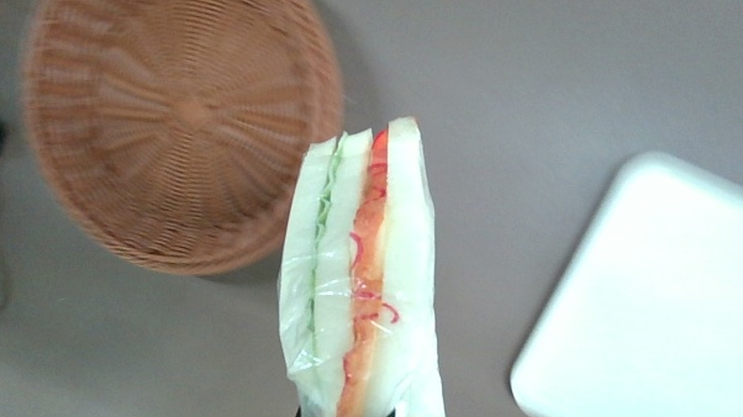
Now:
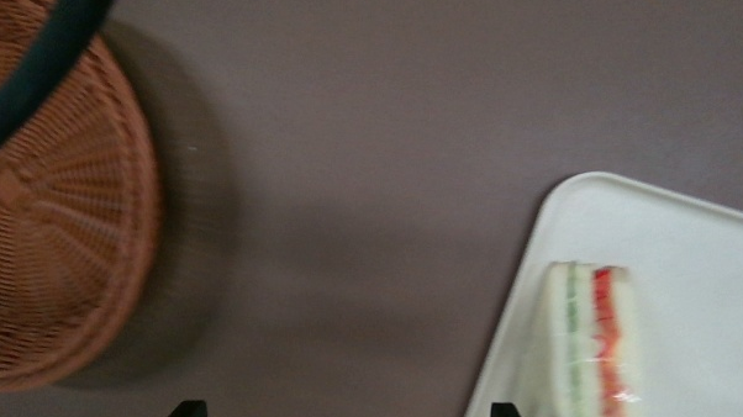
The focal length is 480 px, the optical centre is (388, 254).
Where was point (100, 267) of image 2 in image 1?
[264, 185]
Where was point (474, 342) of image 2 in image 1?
[549, 270]
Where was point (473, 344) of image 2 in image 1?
[548, 272]
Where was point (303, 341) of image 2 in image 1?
hidden
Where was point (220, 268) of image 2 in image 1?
hidden
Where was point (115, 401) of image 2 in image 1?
[253, 294]
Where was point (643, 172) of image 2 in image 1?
[692, 158]
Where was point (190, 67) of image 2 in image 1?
[356, 32]
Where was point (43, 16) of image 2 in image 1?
out of view
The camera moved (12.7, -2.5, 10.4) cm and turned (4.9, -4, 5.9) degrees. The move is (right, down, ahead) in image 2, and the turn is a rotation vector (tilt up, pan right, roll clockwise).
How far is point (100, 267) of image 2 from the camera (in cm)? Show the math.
In image 1: (264, 185)
Lens distortion: small
Corrected for the turn = (264, 185) rotated by (-4.9, 4, -5.9) degrees = (296, 238)
Parallax in x = 296 − 100 = 196 px
Pixels from centre = 296 − 388 = -92 px
Depth = (focal length × move right − pixels from centre × move ahead) ÷ parallax = (480 × 12.7 − (-92) × 10.4) ÷ 196 = (6096 − (-956.8)) ÷ 196 = 7052.8 ÷ 196 = 36.0 cm
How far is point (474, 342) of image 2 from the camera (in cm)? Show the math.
In image 1: (549, 270)
Lens distortion: small
Corrected for the turn = (549, 270) rotated by (-4.9, 4, -5.9) degrees = (591, 293)
Parallax in x = 591 − 474 = 117 px
Pixels from centre = 591 − 388 = 203 px
Depth = (focal length × move right − pixels from centre × move ahead) ÷ parallax = (480 × 12.7 − 203 × 10.4) ÷ 117 = (6096 − 2111.2) ÷ 117 = 3984.8 ÷ 117 = 34.1 cm
